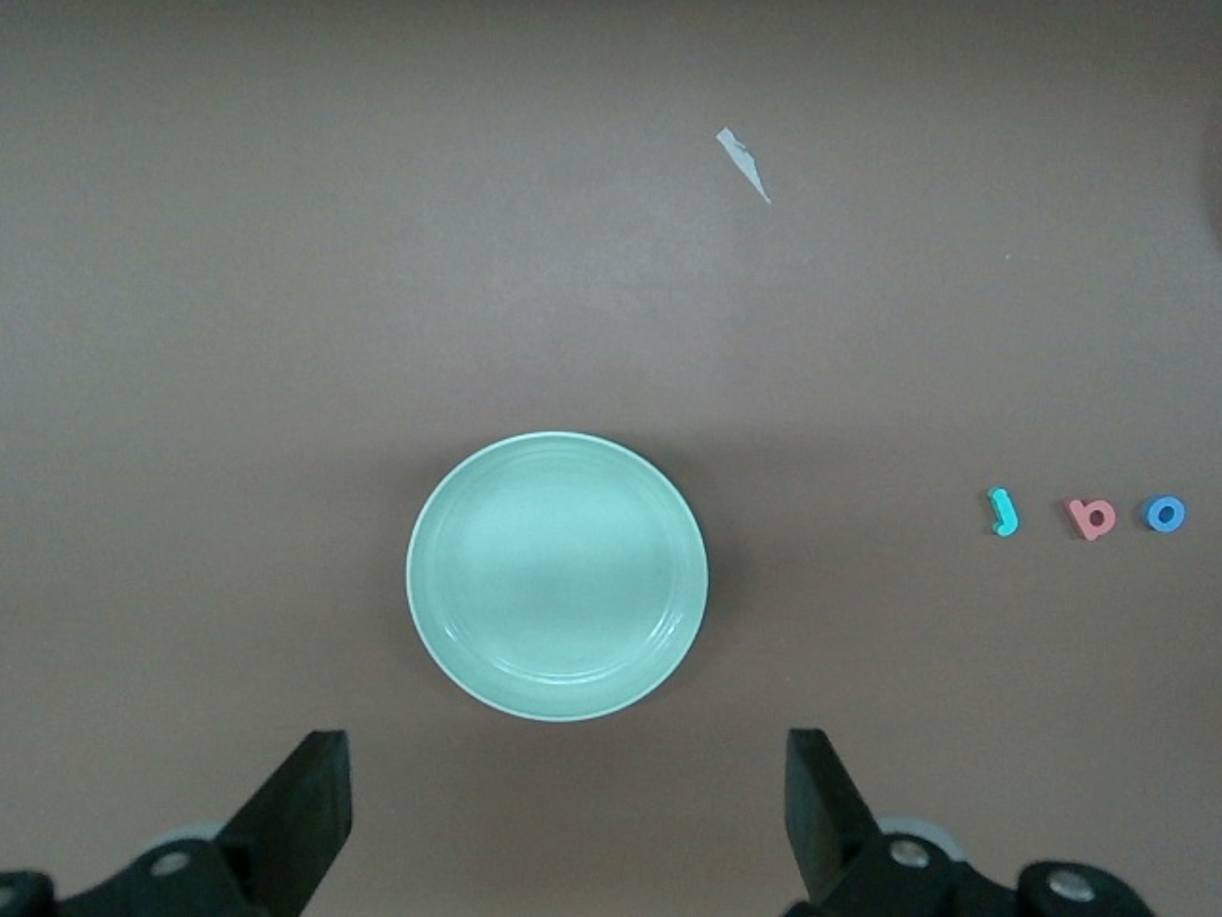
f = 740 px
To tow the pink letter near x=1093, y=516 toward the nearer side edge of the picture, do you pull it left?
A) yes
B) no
B)
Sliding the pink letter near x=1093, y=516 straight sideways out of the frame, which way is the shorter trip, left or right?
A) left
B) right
B)
